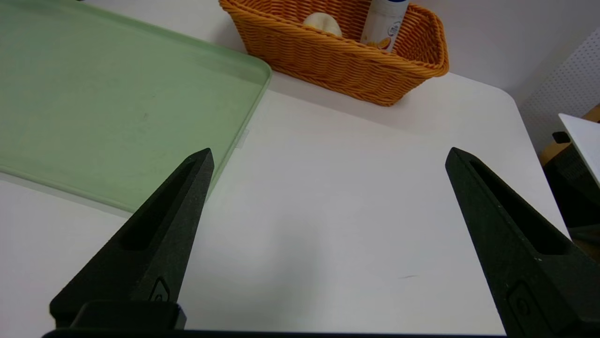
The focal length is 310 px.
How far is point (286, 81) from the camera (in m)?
0.429
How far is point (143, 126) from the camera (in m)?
0.321
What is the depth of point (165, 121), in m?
0.332
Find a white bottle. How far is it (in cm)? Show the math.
Pixel: (384, 24)
Edges: (367, 16), (399, 26)
Apparent size = sqrt((399 - 367)^2 + (26 - 16)^2) = 34 px
Physical size: about 4.7 cm
Depth = focal length * physical size / apparent size = 310 * 4.7 / 34 = 42.9 cm
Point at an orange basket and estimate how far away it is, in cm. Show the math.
Pixel: (359, 71)
Edges: (248, 53), (447, 53)
Apparent size = 447 - 248 = 199 px
Physical size: about 26.2 cm
Depth = focal length * physical size / apparent size = 310 * 26.2 / 199 = 40.8 cm
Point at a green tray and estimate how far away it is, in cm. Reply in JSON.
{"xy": [128, 95], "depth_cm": 34.4}
